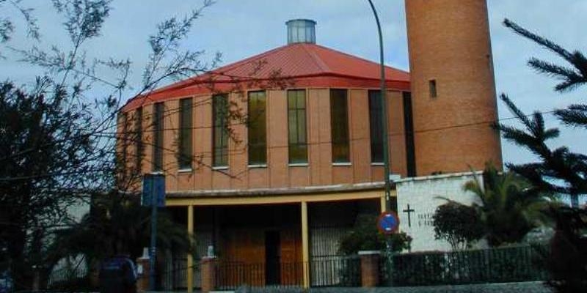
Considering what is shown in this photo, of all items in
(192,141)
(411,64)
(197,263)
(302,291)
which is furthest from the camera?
(411,64)

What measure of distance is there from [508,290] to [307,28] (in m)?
26.9

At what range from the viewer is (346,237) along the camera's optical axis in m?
26.4

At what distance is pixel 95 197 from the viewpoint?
200 inches

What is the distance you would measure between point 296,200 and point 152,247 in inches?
585

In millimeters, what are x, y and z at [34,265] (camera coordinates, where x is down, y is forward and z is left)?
(777, 4770, 1691)

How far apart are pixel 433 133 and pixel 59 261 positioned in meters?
27.3

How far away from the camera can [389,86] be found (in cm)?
3397

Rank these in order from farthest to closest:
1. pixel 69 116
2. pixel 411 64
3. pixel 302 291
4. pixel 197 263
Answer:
pixel 411 64 → pixel 197 263 → pixel 302 291 → pixel 69 116

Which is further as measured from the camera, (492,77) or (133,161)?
(492,77)

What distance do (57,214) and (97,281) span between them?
3697 millimetres

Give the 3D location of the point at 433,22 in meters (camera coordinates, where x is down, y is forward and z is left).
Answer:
(-5.45, 32.03, -6.12)

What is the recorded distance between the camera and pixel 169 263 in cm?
3175

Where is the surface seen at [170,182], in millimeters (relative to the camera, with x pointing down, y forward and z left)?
(1574, 31703, 5327)

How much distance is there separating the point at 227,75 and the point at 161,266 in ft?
86.8

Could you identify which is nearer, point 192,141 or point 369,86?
point 192,141

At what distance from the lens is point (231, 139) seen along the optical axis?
5.20 m

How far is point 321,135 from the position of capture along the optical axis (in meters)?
32.2

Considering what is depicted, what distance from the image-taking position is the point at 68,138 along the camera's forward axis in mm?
4598

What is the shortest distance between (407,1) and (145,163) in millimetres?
29413

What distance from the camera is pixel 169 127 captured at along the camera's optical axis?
5.23 metres

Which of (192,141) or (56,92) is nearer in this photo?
(56,92)

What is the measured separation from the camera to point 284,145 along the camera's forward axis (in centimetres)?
3231
